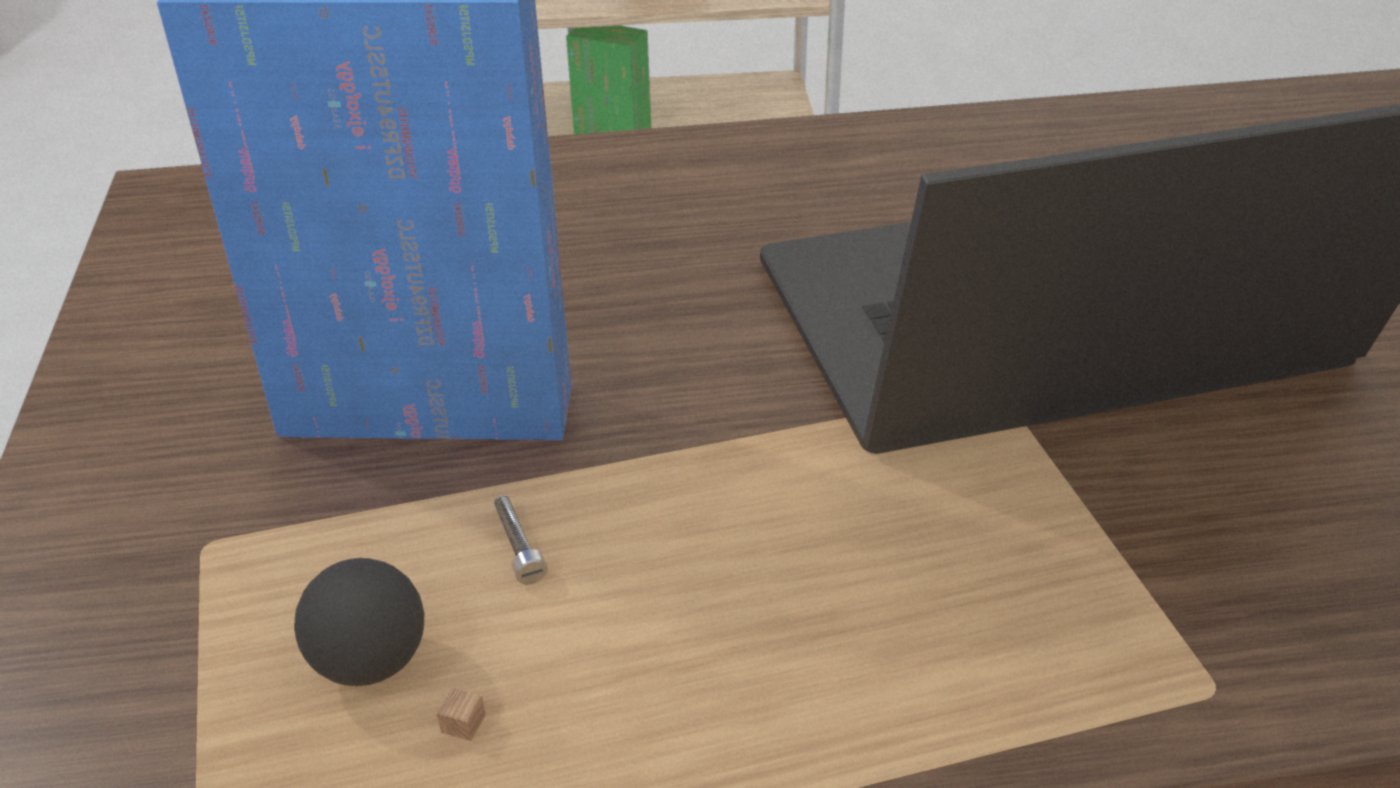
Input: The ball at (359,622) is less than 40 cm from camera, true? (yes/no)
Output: no
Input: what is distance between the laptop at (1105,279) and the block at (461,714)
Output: ~43.3 cm
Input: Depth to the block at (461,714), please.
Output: ~67.7 cm
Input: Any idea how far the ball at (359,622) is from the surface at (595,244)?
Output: ~45.6 cm
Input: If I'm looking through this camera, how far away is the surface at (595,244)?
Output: ~105.5 cm
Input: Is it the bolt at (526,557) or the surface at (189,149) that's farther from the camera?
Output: the surface at (189,149)
